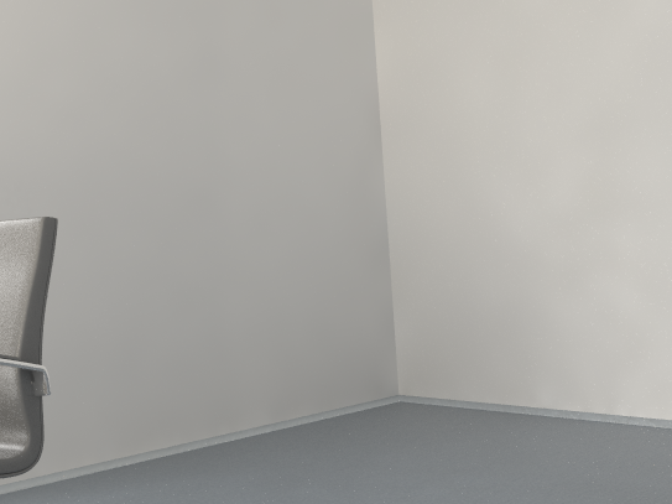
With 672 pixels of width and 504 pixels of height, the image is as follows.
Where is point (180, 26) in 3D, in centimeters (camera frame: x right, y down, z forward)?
(-71, -103, 499)

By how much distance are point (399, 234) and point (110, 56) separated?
1.93 meters

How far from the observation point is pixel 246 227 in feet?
17.2

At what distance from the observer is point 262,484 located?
420 centimetres

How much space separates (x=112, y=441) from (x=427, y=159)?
7.24 ft

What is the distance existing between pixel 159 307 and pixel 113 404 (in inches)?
18.9

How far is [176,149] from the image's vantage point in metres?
4.95

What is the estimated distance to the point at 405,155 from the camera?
19.1ft

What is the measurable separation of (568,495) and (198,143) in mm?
2297

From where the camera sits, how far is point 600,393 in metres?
5.13

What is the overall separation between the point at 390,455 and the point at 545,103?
1.81 metres

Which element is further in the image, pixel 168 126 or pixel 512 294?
pixel 512 294

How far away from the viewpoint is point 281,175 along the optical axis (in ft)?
17.7

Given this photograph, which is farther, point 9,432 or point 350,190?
point 350,190

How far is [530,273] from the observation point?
5.34 metres

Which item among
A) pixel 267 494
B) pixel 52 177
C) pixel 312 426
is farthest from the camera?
pixel 312 426

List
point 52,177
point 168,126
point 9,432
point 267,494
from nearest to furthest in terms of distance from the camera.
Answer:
point 9,432
point 267,494
point 52,177
point 168,126

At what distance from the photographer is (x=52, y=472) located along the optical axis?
4444 millimetres

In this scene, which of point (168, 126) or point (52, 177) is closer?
point (52, 177)

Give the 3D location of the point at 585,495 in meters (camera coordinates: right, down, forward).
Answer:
(0.84, 0.82, 3.82)

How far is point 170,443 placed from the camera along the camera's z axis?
16.0 feet

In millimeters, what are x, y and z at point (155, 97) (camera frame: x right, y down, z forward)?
(-810, -695, 4872)

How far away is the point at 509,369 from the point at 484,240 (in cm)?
64
